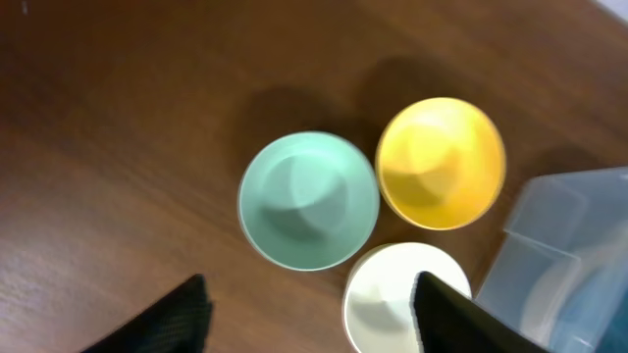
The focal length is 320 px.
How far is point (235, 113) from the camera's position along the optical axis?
312 mm

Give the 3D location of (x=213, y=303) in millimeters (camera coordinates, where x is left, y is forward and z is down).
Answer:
(100, 312, 124)

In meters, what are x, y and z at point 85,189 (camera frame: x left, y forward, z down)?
(0.217, 0.298, 0.012)

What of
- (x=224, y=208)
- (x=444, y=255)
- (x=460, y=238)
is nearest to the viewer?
(x=444, y=255)

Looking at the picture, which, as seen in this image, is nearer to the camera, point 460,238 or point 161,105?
point 161,105

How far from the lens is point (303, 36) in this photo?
31.8 centimetres

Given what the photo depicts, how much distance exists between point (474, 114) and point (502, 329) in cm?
26.5

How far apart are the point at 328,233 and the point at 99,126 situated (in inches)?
9.50

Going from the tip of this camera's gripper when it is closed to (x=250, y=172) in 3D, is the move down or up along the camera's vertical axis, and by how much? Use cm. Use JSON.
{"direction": "up", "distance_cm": 3.8}

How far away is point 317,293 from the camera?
0.32m

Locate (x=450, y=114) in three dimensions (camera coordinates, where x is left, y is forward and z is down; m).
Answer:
(-0.129, 0.301, -0.060)

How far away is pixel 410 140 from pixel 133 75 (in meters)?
0.28

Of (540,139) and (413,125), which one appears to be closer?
(413,125)

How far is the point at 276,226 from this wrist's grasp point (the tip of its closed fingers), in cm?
22.4

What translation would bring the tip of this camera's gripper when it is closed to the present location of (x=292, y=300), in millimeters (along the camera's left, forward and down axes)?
(22, 226, 91)

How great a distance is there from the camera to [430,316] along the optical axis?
0.08 m

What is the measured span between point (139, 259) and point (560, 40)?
1.637ft

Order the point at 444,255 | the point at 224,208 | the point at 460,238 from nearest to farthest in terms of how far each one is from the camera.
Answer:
the point at 444,255
the point at 224,208
the point at 460,238

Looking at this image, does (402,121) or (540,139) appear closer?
(402,121)

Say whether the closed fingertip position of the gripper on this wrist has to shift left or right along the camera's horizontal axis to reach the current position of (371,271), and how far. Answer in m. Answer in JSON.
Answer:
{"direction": "right", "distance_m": 0.058}

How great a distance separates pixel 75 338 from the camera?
29.9 centimetres

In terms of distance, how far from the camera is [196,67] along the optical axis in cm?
30.7

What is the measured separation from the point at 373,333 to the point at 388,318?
2.2cm

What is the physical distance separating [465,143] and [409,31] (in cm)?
12.9

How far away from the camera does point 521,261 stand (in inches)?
11.64

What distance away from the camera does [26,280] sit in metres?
0.29

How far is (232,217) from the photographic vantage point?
1.027ft
